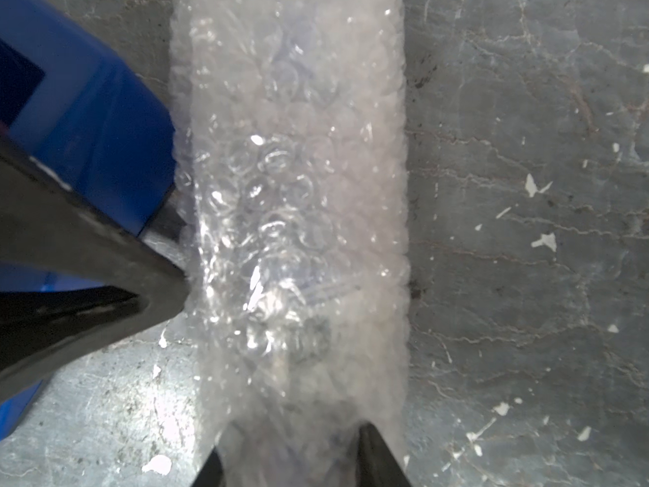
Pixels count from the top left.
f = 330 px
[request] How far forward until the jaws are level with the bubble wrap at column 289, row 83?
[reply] About 0.031 metres along the axis.
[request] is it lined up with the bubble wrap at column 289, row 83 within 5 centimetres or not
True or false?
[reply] false
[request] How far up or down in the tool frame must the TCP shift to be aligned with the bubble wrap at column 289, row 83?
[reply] Shift 0.085 metres up.
